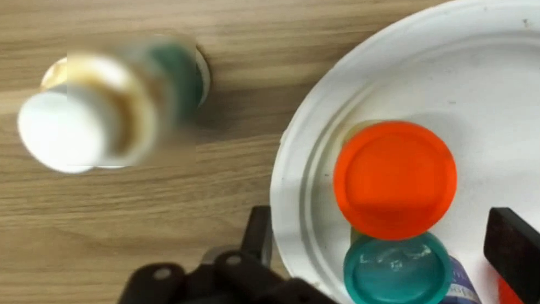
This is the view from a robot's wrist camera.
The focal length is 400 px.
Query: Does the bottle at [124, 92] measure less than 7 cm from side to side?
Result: Yes.
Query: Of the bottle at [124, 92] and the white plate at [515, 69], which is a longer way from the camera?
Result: The white plate.
